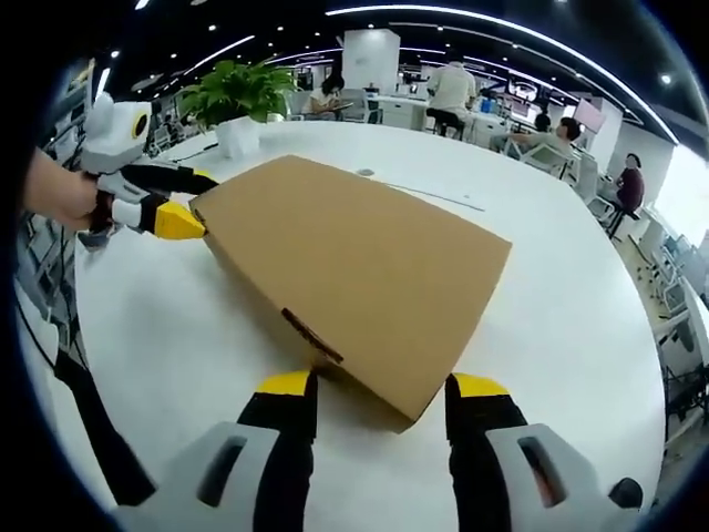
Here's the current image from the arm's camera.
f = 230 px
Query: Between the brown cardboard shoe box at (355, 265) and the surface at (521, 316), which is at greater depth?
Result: the surface at (521, 316)
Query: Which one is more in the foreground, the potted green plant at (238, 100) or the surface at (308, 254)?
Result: the surface at (308, 254)
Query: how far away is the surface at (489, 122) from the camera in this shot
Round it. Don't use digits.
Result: two hundred twelve centimetres
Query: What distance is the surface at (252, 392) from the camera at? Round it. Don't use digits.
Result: sixteen centimetres
